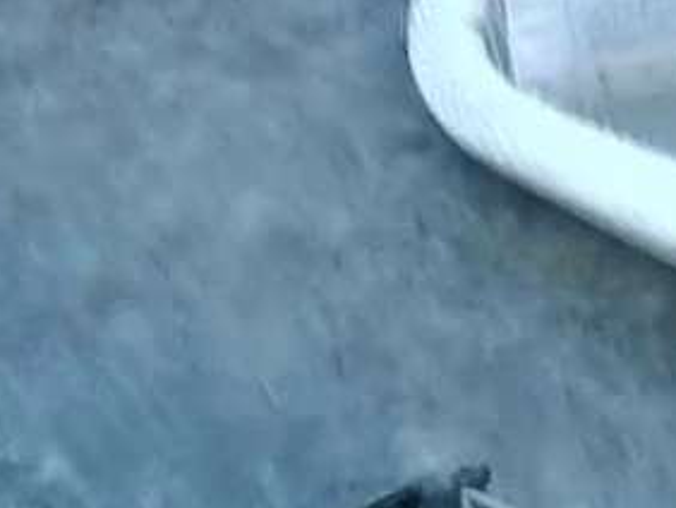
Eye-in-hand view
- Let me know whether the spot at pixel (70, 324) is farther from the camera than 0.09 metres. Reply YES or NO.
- YES
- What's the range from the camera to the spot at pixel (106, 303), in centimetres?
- That's 18 centimetres.
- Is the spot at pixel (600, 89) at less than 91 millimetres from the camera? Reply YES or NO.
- NO
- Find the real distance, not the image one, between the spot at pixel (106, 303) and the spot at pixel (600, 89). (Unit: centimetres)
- Looks like 8 centimetres.
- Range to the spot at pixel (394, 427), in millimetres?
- Looks like 156 millimetres.
